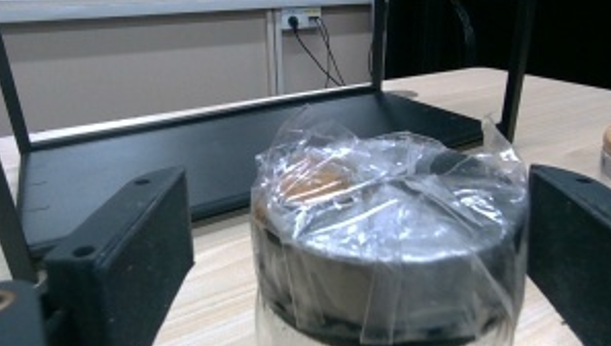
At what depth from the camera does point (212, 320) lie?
21.2 centimetres

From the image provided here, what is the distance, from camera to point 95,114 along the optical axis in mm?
1587

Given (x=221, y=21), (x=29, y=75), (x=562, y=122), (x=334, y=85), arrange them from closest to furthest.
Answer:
(x=562, y=122), (x=29, y=75), (x=221, y=21), (x=334, y=85)

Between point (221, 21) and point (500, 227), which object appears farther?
point (221, 21)

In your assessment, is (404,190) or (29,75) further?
(29,75)

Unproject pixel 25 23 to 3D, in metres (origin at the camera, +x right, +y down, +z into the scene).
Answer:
(-0.872, -0.466, 1.399)

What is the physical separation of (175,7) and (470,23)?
1.008 metres

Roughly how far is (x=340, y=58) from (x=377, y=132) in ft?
5.057

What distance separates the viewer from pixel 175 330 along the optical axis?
0.677ft

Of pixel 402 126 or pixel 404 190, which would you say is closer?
pixel 404 190

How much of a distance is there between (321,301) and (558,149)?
0.398m

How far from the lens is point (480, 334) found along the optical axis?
76mm

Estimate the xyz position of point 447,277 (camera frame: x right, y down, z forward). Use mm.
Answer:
(22, 16, 69)

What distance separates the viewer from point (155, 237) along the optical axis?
0.083 meters

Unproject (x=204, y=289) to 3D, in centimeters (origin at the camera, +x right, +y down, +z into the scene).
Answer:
(-5.2, 6.0, 23.3)

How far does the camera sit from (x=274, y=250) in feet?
0.257

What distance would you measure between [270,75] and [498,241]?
5.844 feet

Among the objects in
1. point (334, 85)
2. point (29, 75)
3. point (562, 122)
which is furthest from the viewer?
point (334, 85)

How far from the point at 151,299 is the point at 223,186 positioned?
24.4 centimetres

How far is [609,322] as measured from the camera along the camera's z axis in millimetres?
70

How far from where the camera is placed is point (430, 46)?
155.2 cm

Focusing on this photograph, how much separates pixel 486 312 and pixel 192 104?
5.680 feet

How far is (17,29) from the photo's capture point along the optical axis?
1397mm
